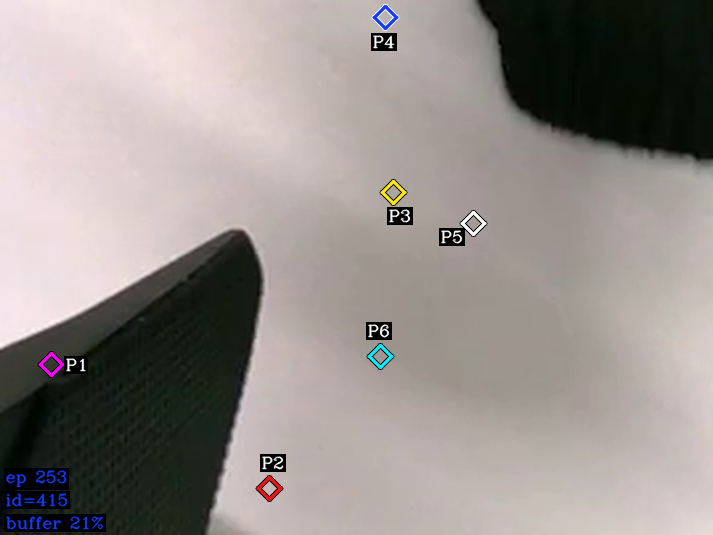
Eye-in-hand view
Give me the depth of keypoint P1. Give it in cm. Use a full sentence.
From the viewpoint of this photo, keypoint P1 is 10cm away.
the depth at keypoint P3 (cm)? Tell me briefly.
The distance from the camera to keypoint P3 is 21cm.
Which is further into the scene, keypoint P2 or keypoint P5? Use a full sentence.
Between keypoint P2 and keypoint P5, the one lying at greater depth is keypoint P2.
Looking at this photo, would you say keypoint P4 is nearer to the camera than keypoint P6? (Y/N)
Y
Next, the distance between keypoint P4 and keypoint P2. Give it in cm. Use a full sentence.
The direct distance between keypoint P4 and keypoint P2 works out to 12cm.
